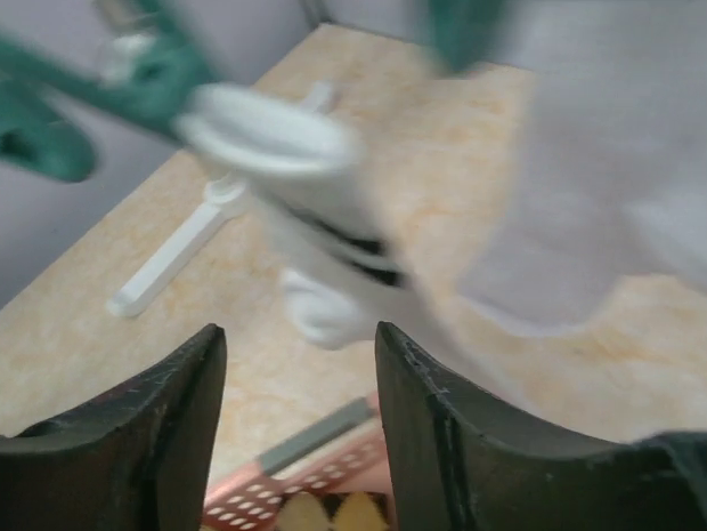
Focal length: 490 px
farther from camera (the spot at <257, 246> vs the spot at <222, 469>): The spot at <257, 246>.
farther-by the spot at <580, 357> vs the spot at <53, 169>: 0.248 m.
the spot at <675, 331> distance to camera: 0.367 m.
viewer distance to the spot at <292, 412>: 0.408 m.
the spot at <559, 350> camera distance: 0.380 m.
